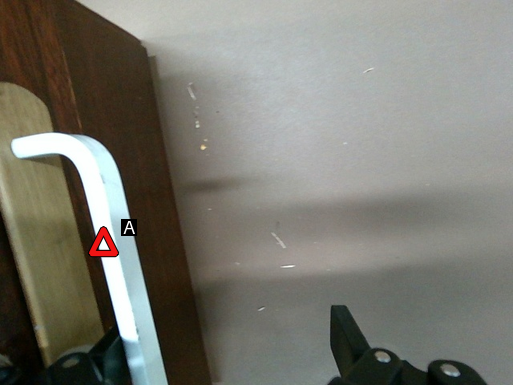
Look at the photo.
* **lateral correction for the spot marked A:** left 5 centimetres
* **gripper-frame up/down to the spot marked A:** up 5 centimetres
